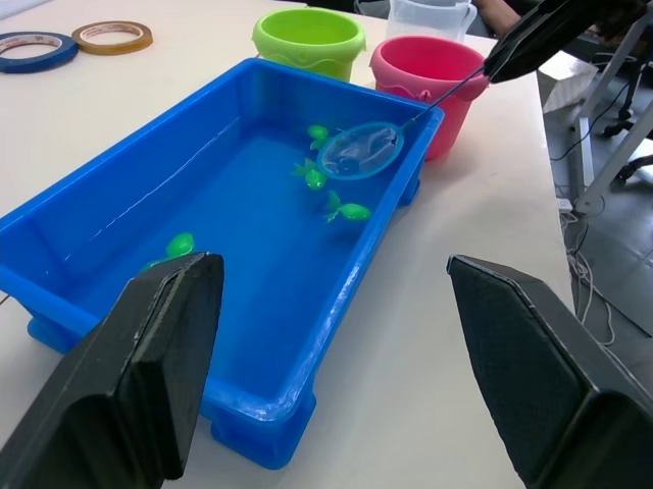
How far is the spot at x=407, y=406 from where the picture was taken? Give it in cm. Approx. 21.2 centimetres.
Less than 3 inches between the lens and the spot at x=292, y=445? Nope.
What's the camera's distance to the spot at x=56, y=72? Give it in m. Approx. 0.467 metres.
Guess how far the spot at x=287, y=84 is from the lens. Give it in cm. Approx. 34.7 centimetres.
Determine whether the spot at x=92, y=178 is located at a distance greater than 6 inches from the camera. Yep.
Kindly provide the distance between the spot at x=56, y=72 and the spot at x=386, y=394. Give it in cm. Approx. 51.5 centimetres.
